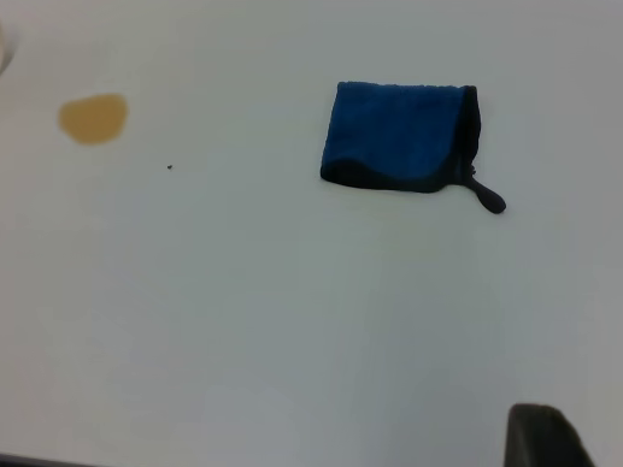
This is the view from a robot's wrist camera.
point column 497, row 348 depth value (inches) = 20.1
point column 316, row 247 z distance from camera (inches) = 22.0
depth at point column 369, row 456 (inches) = 18.5
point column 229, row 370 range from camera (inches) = 19.8
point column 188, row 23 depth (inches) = 27.3
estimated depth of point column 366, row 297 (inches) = 21.0
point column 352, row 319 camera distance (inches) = 20.6
